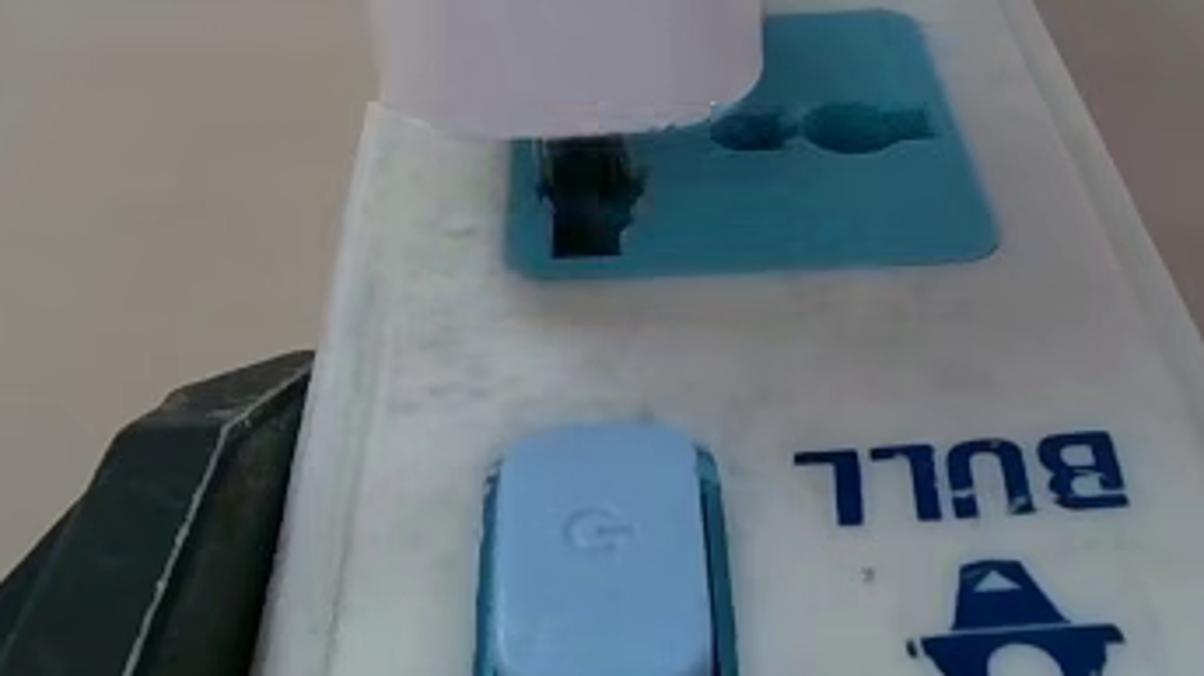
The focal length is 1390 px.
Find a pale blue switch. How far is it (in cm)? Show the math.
Location: (603, 618)
Endpoints: (488, 584), (708, 584)
Span in pixels = 708 − 488 = 220 px
Physical span ≈ 1.1 cm
Distance = focal length × physical span ÷ span in pixels = 1390 × 1.1 ÷ 220 = 7.0 cm
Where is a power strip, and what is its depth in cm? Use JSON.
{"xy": [985, 453], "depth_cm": 7.5}
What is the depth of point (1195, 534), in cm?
7.0
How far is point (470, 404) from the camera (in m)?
0.080
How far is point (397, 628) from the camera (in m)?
0.069
